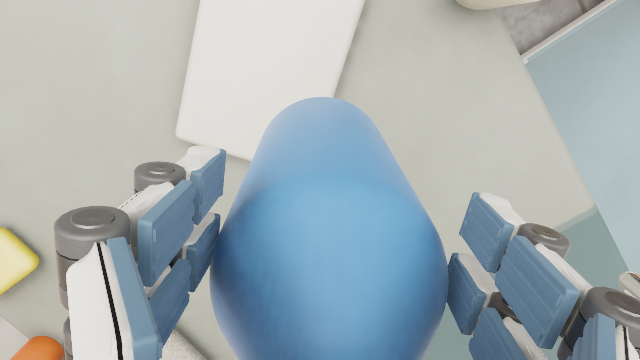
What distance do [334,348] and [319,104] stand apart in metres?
0.182

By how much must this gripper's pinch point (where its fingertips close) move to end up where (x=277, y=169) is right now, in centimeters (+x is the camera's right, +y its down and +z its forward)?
(-2.6, -2.6, 1.2)

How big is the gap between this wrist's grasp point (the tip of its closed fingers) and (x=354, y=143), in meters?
0.054

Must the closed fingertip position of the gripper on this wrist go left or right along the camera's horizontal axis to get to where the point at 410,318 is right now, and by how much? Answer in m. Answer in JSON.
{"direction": "right", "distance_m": 0.020}

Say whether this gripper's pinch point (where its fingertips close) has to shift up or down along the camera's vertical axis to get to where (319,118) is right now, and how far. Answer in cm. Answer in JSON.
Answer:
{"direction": "up", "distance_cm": 5.8}

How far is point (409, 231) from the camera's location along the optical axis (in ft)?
0.439

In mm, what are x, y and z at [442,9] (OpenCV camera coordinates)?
(159, -221, 494)

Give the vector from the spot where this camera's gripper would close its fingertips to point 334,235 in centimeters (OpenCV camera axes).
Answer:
(-0.3, -0.4, -2.3)

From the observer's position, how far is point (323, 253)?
4.74 inches

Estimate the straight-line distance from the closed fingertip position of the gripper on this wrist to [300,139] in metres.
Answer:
0.061

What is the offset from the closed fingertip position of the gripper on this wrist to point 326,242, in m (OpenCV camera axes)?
(-0.006, -0.002, -0.025)

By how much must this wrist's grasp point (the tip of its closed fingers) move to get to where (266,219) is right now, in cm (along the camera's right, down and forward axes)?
(-2.7, -0.8, -1.4)

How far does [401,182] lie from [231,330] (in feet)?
0.289

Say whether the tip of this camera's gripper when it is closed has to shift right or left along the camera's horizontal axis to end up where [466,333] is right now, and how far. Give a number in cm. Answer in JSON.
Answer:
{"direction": "right", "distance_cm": 4.6}

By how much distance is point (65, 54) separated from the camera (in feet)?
1.726

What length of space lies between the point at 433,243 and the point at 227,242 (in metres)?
0.076

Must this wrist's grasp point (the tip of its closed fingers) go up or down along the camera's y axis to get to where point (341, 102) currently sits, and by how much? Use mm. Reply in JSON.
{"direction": "up", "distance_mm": 78}

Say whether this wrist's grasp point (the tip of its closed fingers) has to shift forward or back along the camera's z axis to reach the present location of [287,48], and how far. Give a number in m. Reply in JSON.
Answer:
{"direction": "forward", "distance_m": 0.348}

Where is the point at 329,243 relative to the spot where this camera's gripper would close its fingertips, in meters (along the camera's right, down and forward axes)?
(-0.005, -0.001, -0.025)

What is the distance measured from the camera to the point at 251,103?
522 mm
